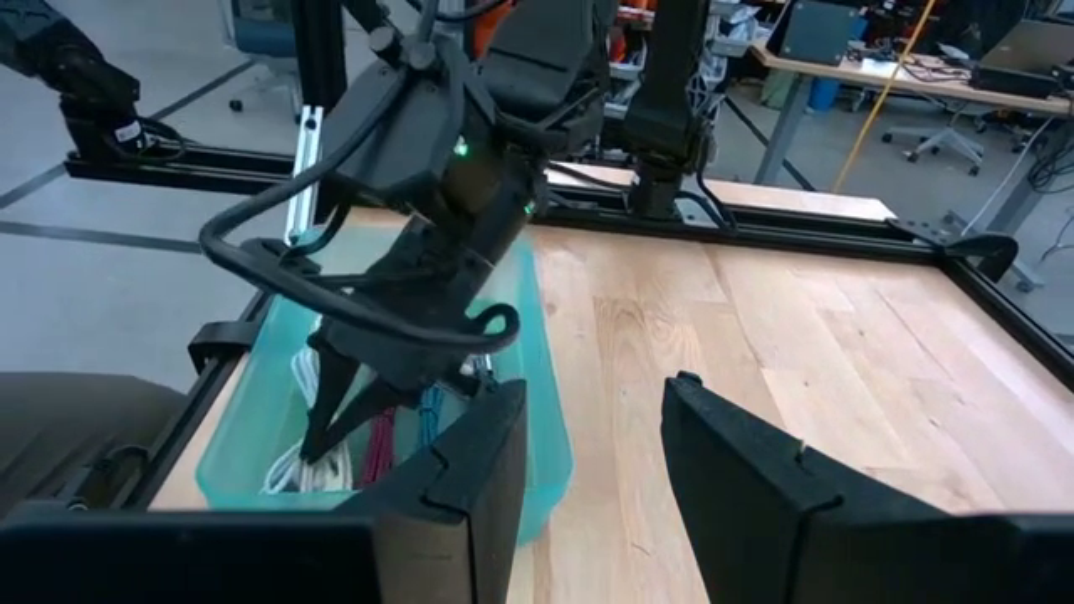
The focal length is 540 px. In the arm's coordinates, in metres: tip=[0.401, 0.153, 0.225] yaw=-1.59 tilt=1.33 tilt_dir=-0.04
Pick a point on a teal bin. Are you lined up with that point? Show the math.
Teal bin: at (262, 421)
Where the gripper would land if it went straight down: below the image
Error right in the image ~ -0.172 m
Error up in the image ~ 0.157 m
Image right, in the arm's axes = (cos(yaw), sin(yaw)) = (cos(-1.59), sin(-1.59)) = (-0.019, -1.000)
Image up, in the arm's axes = (-sin(yaw), cos(yaw)) = (1.000, -0.019)
Move = error right * image right + error up * image up = -0.172 * (-0.019, -1.000) + 0.157 * (1.000, -0.019) = (0.160, 0.169) m
Goal = tip + move = (0.401, 0.153) + (0.160, 0.169) = (0.561, 0.322) m
Distance to move = sqrt(0.160**2 + 0.169**2) = 0.233 m
Lined up (within 0.02 m)? 0.233 >= 0.02, so no
